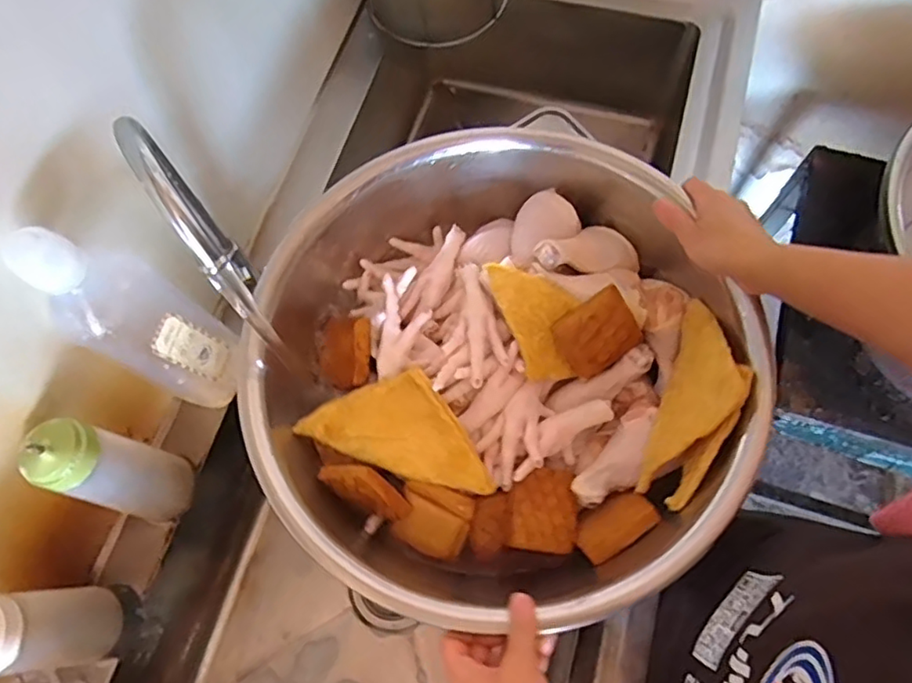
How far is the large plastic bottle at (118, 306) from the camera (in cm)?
54.2
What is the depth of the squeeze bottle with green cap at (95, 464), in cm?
54.9
